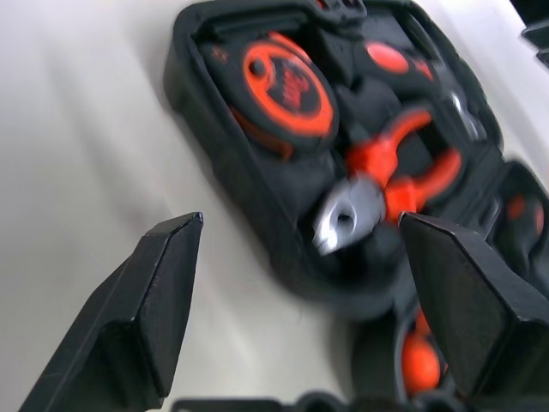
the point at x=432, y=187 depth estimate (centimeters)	18
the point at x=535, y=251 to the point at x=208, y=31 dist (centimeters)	22
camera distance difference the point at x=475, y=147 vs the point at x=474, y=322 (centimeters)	14
